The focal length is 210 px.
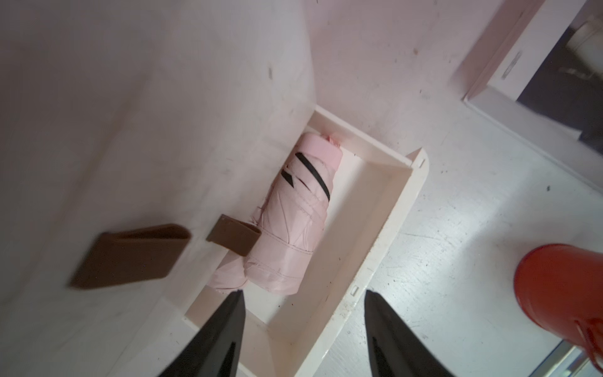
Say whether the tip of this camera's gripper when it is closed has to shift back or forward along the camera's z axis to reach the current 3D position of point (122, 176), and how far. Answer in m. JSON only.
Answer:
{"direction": "back", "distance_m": 0.032}

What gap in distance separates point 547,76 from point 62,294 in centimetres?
37.3

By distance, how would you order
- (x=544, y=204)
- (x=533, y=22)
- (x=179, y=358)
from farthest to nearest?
(x=544, y=204), (x=533, y=22), (x=179, y=358)

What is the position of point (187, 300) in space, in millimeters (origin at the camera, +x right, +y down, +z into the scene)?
(-103, 96, 188)

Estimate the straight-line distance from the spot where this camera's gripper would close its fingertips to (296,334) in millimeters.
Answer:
215

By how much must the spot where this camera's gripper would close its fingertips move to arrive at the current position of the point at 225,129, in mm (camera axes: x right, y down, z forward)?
(-36, -74, 1)

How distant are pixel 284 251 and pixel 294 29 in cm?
17.7

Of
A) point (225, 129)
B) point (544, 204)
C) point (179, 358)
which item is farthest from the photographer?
point (544, 204)

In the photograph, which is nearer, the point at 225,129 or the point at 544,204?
the point at 225,129

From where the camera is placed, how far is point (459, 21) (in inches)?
10.33

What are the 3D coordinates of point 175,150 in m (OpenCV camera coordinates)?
(-0.046, -0.012, 0.076)

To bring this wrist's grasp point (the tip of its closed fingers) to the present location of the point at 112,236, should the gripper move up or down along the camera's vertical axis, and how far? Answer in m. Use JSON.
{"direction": "up", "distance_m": 0.035}

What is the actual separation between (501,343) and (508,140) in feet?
0.72

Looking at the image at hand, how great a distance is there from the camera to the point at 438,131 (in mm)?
259

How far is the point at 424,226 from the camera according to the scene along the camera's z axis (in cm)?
25.6

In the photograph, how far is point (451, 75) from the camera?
0.26 m

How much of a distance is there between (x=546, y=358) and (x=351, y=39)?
41.6 cm

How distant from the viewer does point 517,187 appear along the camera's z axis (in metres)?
0.24

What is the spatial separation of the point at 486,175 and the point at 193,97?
1.020ft

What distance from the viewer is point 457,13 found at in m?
0.26

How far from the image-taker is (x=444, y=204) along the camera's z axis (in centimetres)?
25.4

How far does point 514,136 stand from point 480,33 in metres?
0.12

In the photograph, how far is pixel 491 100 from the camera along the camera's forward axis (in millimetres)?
229

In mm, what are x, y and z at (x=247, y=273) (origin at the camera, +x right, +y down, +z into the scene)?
(-59, 88, 224)

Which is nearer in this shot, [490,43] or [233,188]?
[233,188]

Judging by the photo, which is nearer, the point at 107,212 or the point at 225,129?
the point at 107,212

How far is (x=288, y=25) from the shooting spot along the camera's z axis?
101 mm
